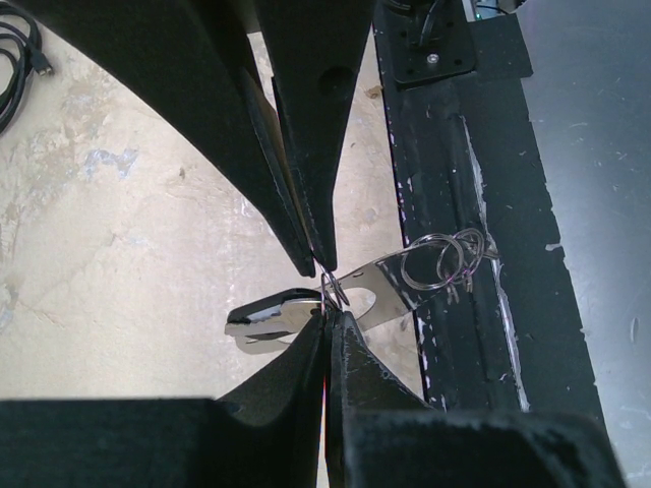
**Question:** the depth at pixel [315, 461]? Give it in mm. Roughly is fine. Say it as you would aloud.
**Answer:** Ninety-three millimetres.

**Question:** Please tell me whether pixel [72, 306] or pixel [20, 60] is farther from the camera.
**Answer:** Pixel [20, 60].

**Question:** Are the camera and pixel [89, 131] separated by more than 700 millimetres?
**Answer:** No.

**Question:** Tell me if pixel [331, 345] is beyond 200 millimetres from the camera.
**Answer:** No.

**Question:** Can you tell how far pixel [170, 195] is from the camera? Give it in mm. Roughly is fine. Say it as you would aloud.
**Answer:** Four hundred two millimetres.

